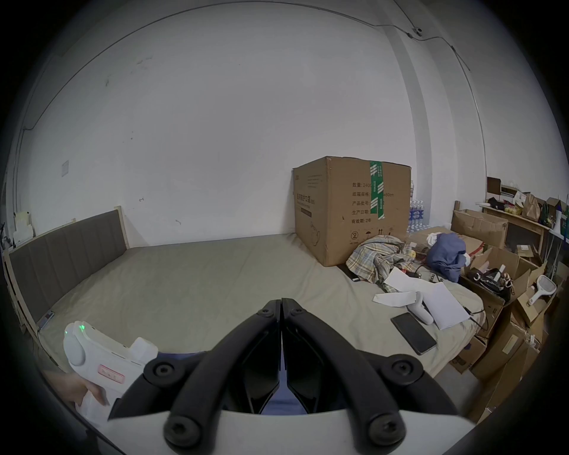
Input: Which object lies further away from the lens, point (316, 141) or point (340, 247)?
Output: point (316, 141)
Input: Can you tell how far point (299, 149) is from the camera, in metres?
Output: 1.178
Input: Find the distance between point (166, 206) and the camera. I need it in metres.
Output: 1.104
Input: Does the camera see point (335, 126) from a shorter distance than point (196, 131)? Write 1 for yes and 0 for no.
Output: 0
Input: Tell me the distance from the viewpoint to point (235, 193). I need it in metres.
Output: 1.184
